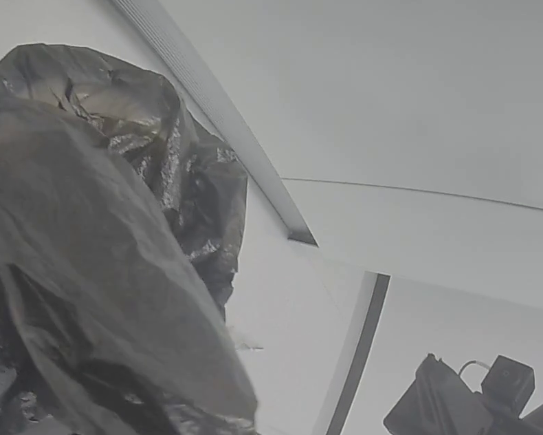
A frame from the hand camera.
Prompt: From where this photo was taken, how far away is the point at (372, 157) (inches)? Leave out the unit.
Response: 21.3

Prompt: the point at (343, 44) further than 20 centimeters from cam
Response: Yep

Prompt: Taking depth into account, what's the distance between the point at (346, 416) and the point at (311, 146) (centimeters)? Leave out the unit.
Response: 215.3

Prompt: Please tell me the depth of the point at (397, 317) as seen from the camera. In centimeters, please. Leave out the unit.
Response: 241.6

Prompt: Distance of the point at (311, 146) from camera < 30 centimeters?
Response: Nope

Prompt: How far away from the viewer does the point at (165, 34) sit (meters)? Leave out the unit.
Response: 0.466

